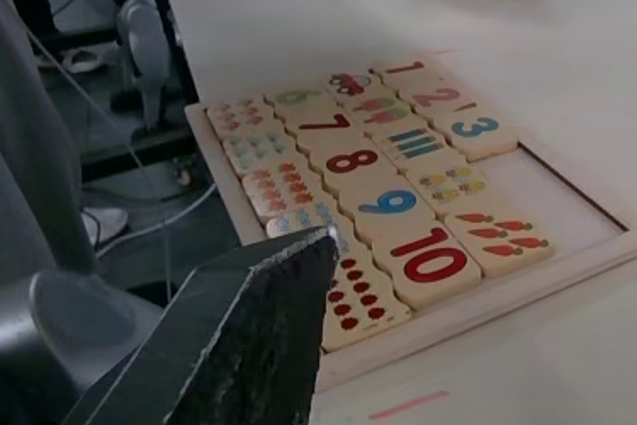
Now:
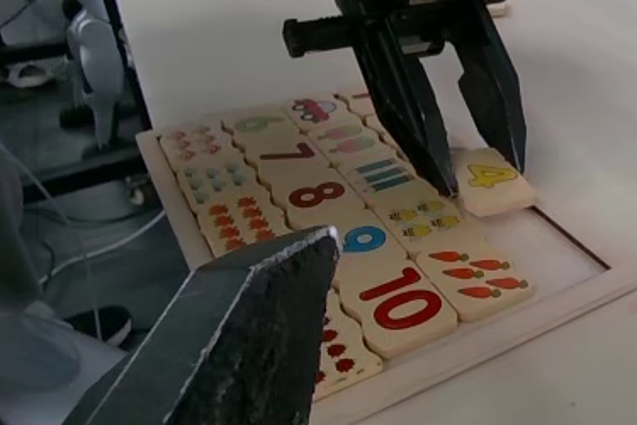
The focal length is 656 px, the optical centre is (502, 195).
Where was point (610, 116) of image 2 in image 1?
[635, 89]
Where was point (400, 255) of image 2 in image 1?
[429, 216]
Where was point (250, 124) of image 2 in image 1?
[290, 97]
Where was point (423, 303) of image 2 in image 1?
[450, 259]
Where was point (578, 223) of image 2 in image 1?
[599, 189]
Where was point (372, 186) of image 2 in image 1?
[404, 153]
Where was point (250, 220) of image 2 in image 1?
[290, 184]
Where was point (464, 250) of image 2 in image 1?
[489, 212]
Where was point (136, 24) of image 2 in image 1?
[183, 6]
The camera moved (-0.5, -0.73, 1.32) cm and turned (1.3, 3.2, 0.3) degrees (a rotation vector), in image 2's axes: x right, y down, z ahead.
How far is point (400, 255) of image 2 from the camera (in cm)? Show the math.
In image 1: (429, 216)
Lens distortion: small
Without the rotation = (429, 216) rotated by (-1.3, -3.2, -0.3) degrees = (392, 232)
Parallax in y = 232 - 255 = -23 px
Pixels from centre = 232 - 195 = 37 px
Depth = (focal length * move down - pixels from centre * move ahead) / parallax = (656 * (-0.73) - 37 * 1.32) / (-23) = (-478.88 - 48.84) / (-23) = -527.72 / (-23) = 22.9 cm
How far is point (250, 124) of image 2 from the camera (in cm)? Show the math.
In image 1: (290, 97)
Lens distortion: small
Without the rotation = (290, 97) rotated by (-1.3, -3.2, -0.3) degrees = (249, 112)
Parallax in y = 112 - 124 = -12 px
Pixels from centre = 112 - 195 = -83 px
Depth = (focal length * move down - pixels from centre * move ahead) / parallax = (656 * (-0.73) - (-83) * 1.32) / (-12) = (-478.88 - (-109.56)) / (-12) = -369.32 / (-12) = 30.8 cm
